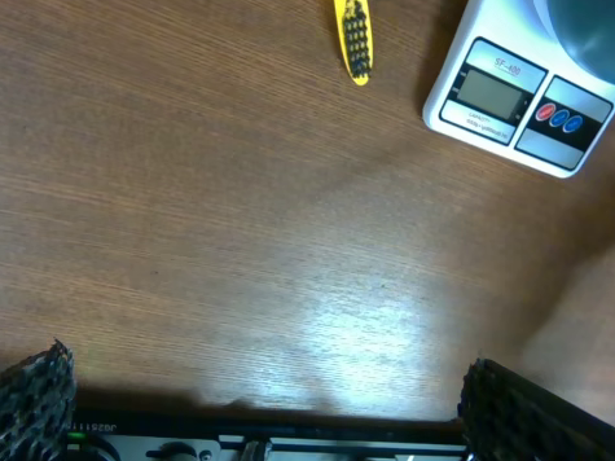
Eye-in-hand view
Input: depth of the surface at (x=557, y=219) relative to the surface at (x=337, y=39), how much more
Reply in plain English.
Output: 117 mm more distance.
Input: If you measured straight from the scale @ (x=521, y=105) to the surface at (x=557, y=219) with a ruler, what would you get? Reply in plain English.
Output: Around 128 mm, point to point.
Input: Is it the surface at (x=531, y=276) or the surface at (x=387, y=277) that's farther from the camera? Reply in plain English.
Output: The surface at (x=531, y=276), by depth.
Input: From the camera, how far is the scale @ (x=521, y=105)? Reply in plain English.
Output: Approximately 308 mm.
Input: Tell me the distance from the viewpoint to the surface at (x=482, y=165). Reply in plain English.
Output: Depth: 337 mm.
